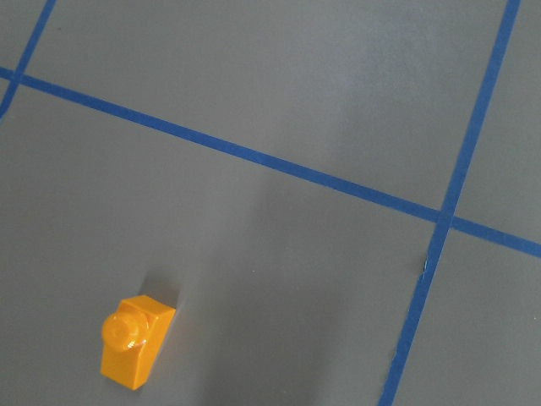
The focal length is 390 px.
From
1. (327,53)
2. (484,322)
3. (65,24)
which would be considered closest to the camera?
(484,322)

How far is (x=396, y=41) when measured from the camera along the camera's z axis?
328mm

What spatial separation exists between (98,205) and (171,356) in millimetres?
142

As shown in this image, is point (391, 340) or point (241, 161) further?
point (241, 161)

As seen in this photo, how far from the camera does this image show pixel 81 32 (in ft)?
1.199

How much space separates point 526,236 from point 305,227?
0.168m

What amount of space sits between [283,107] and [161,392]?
0.830ft

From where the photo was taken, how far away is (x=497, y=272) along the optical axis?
0.970ft

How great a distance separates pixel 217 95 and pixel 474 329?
0.278 metres

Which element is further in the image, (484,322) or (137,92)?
(137,92)

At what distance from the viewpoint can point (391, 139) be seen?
318 mm

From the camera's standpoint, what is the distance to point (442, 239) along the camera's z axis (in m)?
0.303

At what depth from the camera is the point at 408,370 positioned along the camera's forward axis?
294mm

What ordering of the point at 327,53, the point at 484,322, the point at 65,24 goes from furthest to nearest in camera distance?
1. the point at 65,24
2. the point at 327,53
3. the point at 484,322

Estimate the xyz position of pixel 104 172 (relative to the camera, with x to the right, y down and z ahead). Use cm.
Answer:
(-14.7, -2.5, 34.4)

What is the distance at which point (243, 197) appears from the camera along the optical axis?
326 mm

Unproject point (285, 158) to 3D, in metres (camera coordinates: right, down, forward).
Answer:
(0.011, -0.036, 0.326)

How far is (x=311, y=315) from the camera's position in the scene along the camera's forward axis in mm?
307

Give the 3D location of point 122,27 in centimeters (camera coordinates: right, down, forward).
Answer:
(-13.7, -16.1, 36.1)

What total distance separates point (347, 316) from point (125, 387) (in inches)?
7.41

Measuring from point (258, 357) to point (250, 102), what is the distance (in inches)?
8.26

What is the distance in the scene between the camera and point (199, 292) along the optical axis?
32.0cm

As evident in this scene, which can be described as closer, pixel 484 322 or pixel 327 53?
pixel 484 322
